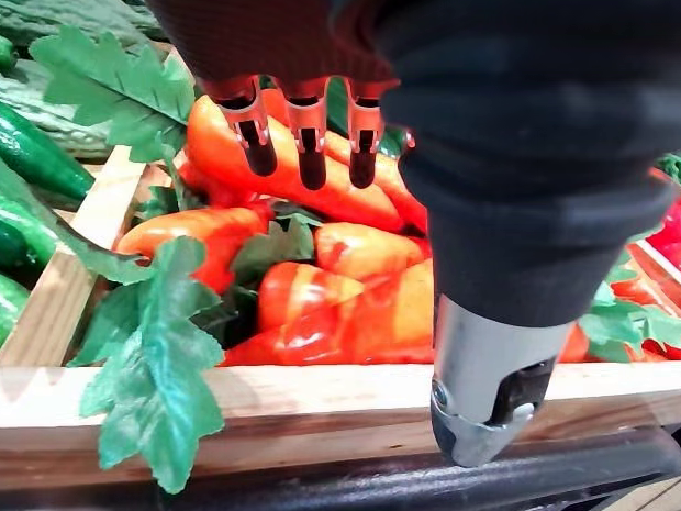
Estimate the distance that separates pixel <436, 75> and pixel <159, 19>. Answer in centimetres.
6.4
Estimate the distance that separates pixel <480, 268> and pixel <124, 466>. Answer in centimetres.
13.8
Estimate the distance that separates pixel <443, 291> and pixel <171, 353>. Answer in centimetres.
7.9
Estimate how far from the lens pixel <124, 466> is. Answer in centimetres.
11.9
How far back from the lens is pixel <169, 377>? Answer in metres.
0.094
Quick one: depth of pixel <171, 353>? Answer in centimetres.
9.8
